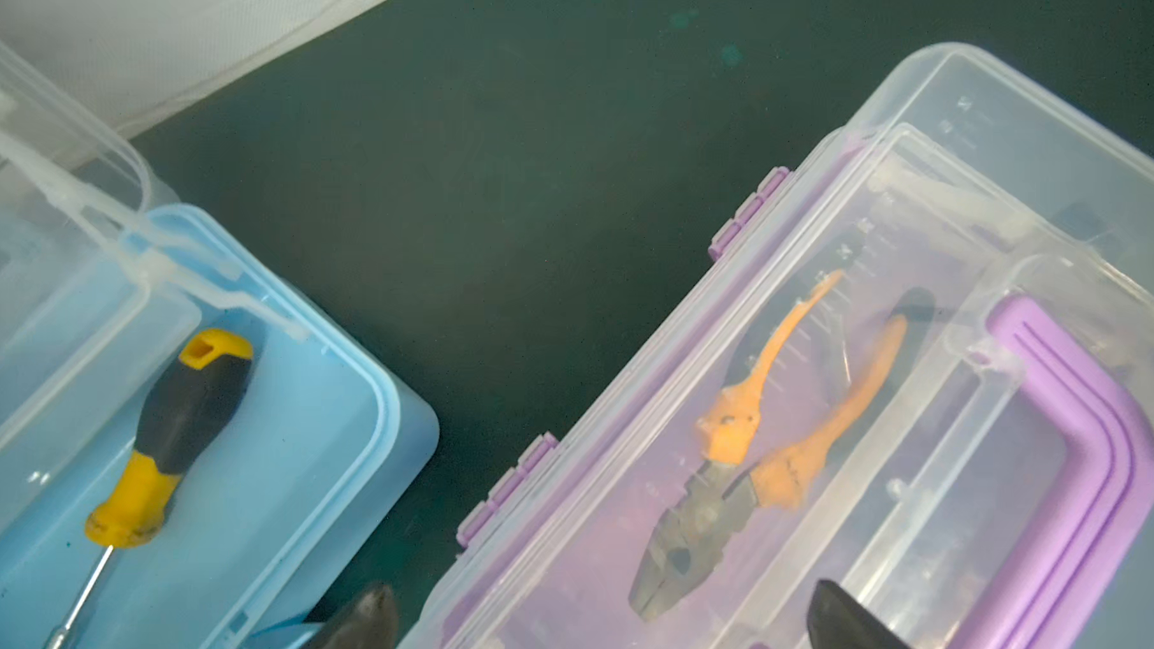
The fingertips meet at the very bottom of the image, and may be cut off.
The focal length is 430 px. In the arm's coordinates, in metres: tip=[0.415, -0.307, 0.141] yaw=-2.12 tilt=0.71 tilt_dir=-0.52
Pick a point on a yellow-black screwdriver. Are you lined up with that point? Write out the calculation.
Yellow-black screwdriver: pixel (160, 449)
Going straight down, the gripper lands at: (608, 541)
Gap right in the image ≈ -0.220 m
Gap up in the image ≈ 0.042 m
Image right, in the arm's axes = (cos(yaw), sin(yaw)) = (cos(-2.12), sin(-2.12)) = (-0.522, -0.853)
Image up, in the arm's axes = (-sin(yaw), cos(yaw)) = (0.853, -0.522)
Move = gap right × image right + gap up × image up = -0.220 × (-0.522, -0.853) + 0.042 × (0.853, -0.522) = (0.151, 0.166) m
Target = tip + move = (0.415, -0.307) + (0.151, 0.166) = (0.566, -0.141) m
Distance to move = √(0.151² + 0.166²) = 0.224 m
Lined up (within 0.02 m)? 0.224 ≥ 0.02, so no
